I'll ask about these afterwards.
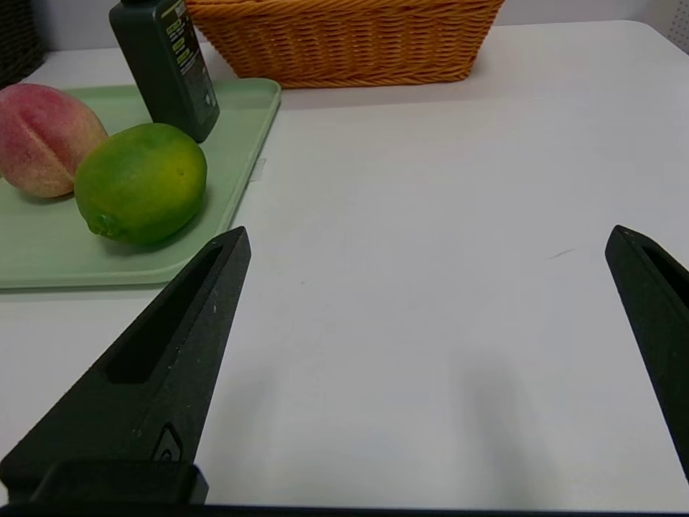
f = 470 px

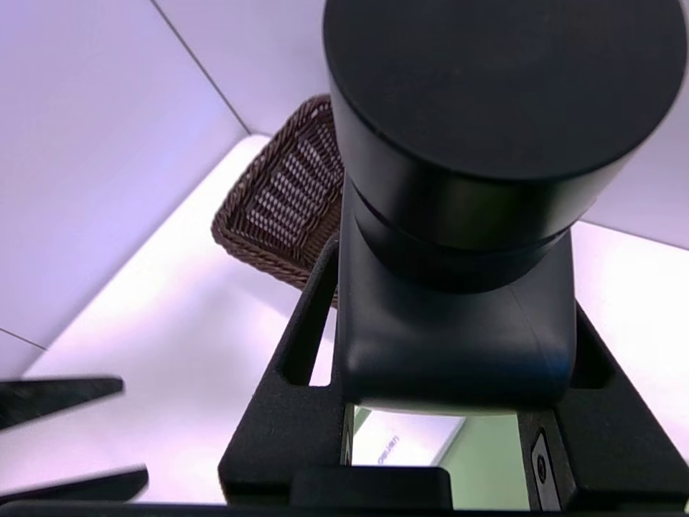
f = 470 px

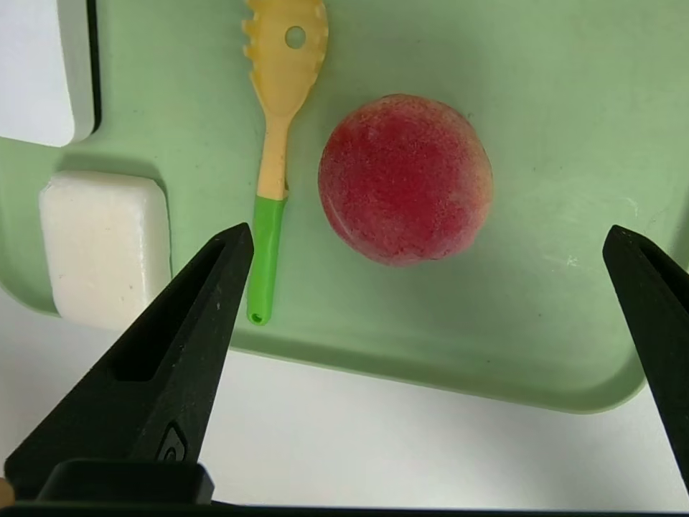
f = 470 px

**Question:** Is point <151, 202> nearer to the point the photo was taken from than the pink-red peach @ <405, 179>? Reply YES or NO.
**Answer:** NO

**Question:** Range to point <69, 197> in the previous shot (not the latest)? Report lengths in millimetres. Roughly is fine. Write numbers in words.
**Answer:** Five hundred seventy-nine millimetres

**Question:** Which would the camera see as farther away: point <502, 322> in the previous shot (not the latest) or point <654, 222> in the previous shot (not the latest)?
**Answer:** Point <654, 222> in the previous shot (not the latest)

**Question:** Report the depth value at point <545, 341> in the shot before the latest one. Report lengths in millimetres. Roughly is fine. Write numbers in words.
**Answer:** Seventy-six millimetres

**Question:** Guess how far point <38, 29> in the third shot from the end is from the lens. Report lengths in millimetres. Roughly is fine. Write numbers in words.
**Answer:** Six hundred seventeen millimetres

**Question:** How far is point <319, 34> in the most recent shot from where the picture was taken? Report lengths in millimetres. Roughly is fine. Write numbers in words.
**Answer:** Two hundred seventeen millimetres

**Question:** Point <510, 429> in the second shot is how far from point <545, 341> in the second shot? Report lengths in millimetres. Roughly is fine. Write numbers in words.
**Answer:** Three hundred five millimetres

